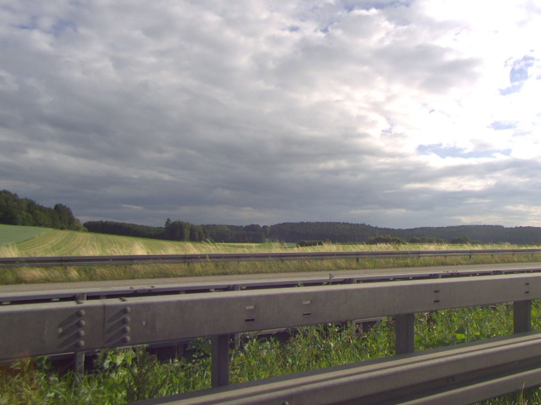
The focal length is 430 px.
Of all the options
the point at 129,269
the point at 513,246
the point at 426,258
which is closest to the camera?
the point at 129,269

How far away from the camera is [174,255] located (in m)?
15.8

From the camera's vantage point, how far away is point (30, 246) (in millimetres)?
14882

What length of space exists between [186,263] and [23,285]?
214 inches

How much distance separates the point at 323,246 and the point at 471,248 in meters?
9.52

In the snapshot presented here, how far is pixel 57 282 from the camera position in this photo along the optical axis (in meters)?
12.4

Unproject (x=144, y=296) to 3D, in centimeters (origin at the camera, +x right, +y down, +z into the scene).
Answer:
(-290, 209, 1005)

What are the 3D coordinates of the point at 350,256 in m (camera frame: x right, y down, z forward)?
(3.71, 2.38, 19.78)

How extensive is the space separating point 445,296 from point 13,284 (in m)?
11.5

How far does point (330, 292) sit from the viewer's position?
15.1 ft

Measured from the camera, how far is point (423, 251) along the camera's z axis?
853 inches

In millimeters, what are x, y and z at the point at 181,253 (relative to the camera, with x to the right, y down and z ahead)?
(-3216, 1793, 15837)

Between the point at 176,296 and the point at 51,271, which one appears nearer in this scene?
the point at 176,296

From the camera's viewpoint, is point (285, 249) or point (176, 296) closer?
point (176, 296)

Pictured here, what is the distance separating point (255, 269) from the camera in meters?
16.7

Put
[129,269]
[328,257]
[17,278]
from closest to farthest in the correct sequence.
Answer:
[17,278] < [129,269] < [328,257]

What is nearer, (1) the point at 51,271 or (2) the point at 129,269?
(1) the point at 51,271

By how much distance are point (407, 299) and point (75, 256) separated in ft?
34.5

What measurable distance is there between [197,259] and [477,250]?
1626 centimetres

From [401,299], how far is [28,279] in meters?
10.8

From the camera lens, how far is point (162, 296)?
10275 mm

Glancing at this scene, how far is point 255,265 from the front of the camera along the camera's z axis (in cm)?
1725

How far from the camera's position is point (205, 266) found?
1615cm
